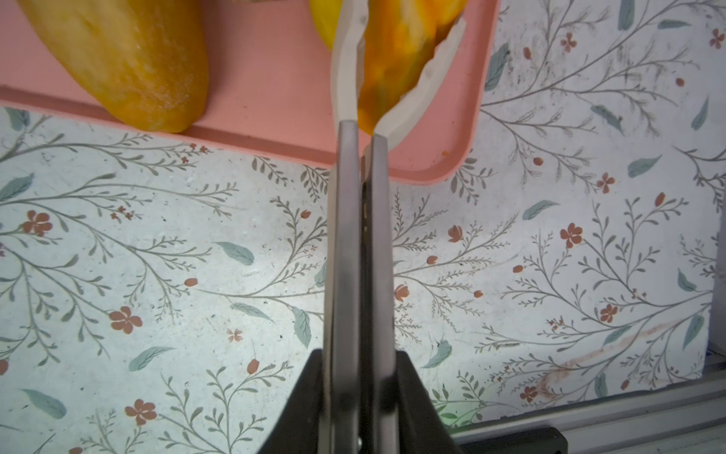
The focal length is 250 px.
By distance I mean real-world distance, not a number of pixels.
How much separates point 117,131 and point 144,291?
95 millimetres

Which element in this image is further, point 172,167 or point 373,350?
point 172,167

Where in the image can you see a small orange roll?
[392, 94]

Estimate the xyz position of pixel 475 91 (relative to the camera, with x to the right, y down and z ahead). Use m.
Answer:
(0.076, -0.080, 0.167)

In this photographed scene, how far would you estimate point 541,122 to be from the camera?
0.187 metres

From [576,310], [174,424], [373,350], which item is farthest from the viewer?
[576,310]

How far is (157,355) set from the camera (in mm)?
174

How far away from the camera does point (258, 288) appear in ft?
0.579

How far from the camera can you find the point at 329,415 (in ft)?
0.209

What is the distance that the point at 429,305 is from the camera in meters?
0.194

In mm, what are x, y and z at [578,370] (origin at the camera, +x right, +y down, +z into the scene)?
(190, 121, 220)

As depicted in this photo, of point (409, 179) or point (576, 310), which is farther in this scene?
point (576, 310)

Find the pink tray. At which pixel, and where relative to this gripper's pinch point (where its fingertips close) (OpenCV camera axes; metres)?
[270,98], offset (-0.055, -0.122, 0.064)

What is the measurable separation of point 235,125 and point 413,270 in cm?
15.1

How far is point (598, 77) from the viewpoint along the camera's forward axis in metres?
0.189

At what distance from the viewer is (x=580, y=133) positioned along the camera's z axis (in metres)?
0.192

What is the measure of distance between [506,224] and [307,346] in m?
0.172

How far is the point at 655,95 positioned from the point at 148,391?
1.400ft

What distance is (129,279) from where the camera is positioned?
165 millimetres
